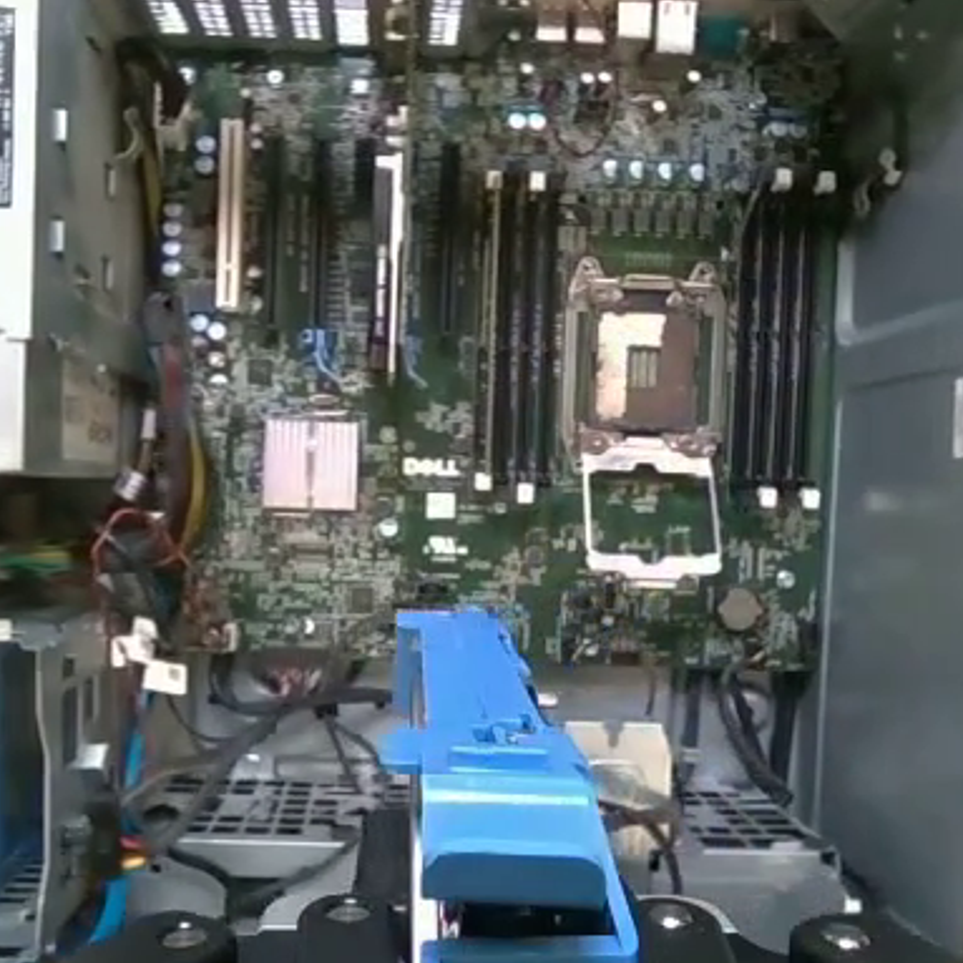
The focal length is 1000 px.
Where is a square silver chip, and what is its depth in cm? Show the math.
Pixel: (310, 456)
Edges: (265, 465), (358, 465)
Size in pixels = 358 - 265 = 93 px
Real size ≈ 4.4 cm
Distance = focal length * real size / size in pixels = 1000 * 4.4 / 93 = 47.3 cm
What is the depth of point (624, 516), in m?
0.48
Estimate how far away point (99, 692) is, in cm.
41.8
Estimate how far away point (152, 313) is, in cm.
41.5
